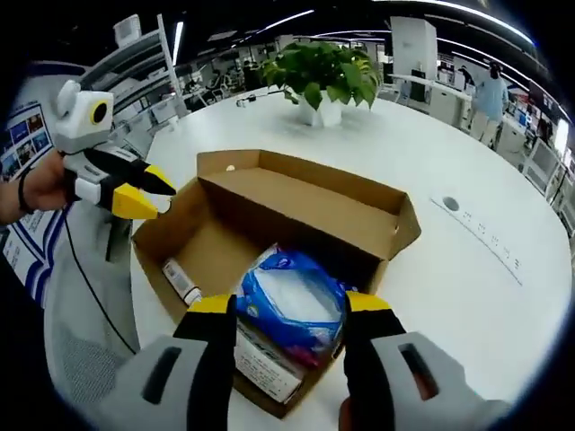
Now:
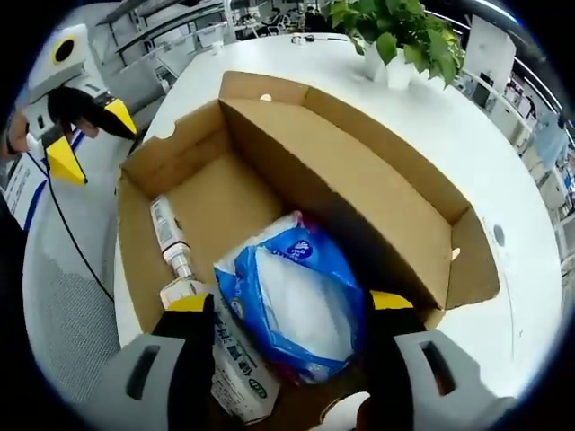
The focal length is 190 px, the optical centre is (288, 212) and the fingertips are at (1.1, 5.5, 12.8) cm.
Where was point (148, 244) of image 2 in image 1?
[171, 295]
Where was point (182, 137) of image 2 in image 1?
[177, 210]
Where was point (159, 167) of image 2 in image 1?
[163, 236]
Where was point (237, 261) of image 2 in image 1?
[243, 283]
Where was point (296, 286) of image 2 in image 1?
[286, 286]
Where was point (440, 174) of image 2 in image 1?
[375, 183]
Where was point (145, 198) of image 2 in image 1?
[156, 263]
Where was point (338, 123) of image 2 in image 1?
[288, 173]
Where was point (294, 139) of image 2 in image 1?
[259, 195]
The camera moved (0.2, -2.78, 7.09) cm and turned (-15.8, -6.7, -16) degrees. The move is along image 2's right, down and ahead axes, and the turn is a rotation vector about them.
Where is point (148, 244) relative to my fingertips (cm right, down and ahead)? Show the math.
Match in image 1: (171, 295)
Lens distortion: noticeable, but triangulation still works here
With the camera's turn undone = (171, 295) rotated by (15.8, 6.7, 16) degrees = (196, 208)
Shift in x = 196 - 148 = 48 px
Pixels from centre = 196 - 288 = -92 px
Depth = (focal length · move right - pixels from centre · move ahead) / shift = (190 · 0.2 - (-92) · 7.09) / 48 = (38 - (-652.28)) / 48 = 690.28 / 48 = 14.4 cm
Right of the camera ≈ -13.4 cm
Down from the camera ≈ 3.1 cm
Offset = (right, down, depth) - fingertips = (-13.4, 3.1, 14.4) - (1.1, 5.5, 12.8) = (-14.5, -2.4, 1.6) cm
Between the fingers? no
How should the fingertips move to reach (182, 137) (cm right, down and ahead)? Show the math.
Match in image 1: (177, 210)
Lens distortion: noticeable, but triangulation still works here
With the camera's turn undone = (177, 210) rotated by (15.8, 6.7, 16) degrees = (211, 130)
Shift in x = 211 - 182 = 29 px
Pixels from centre = 211 - 288 = -77 px
Depth = (focal length · move right - pixels from centre · move ahead) / shift = (190 · 0.2 - (-77) · 7.09) / 29 = (38 - (-545.93)) / 29 = 583.93 / 29 = 20.1 cm
Right of the camera ≈ -13.4 cm
Down from the camera ≈ -9.5 cm
Offset = (right, down, depth) - fingertips = (-13.4, -9.5, 20.1) - (1.1, 5.5, 12.8) = (-14.5, -15.0, 7.3) cm
Between the fingers? no
